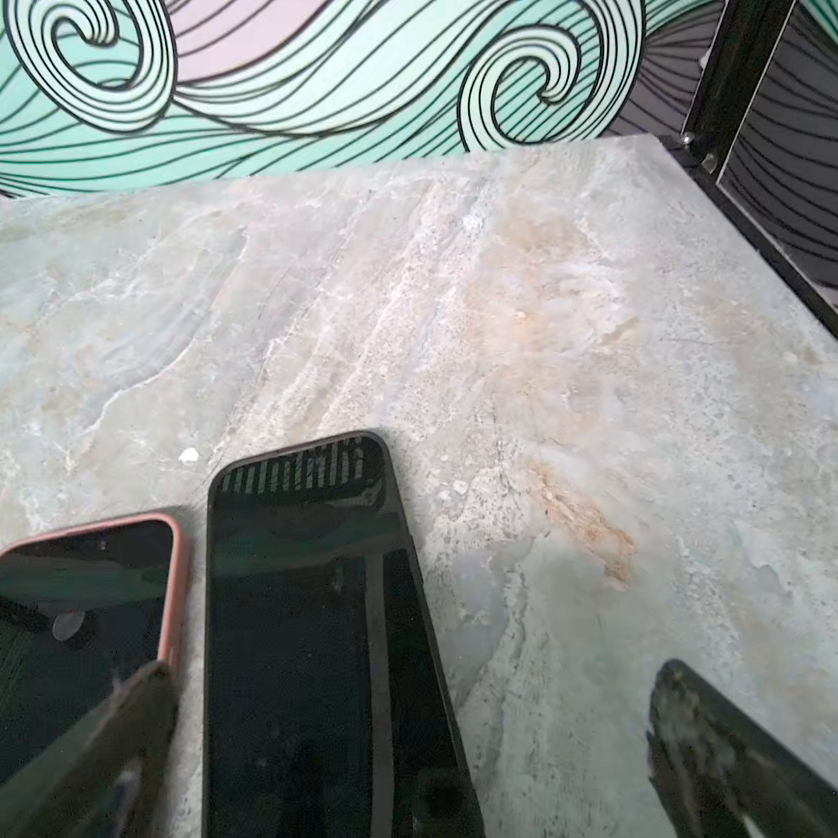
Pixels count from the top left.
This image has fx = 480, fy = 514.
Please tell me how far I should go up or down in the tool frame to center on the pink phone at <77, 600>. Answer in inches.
It's 1.6 in down in the gripper's frame.
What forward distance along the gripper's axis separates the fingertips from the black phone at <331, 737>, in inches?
That'd be 0.9 in.
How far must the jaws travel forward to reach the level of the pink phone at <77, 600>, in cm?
That'd be 6.1 cm.
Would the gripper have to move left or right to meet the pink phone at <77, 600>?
The answer is left.
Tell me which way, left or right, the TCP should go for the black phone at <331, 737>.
Hmm, left.
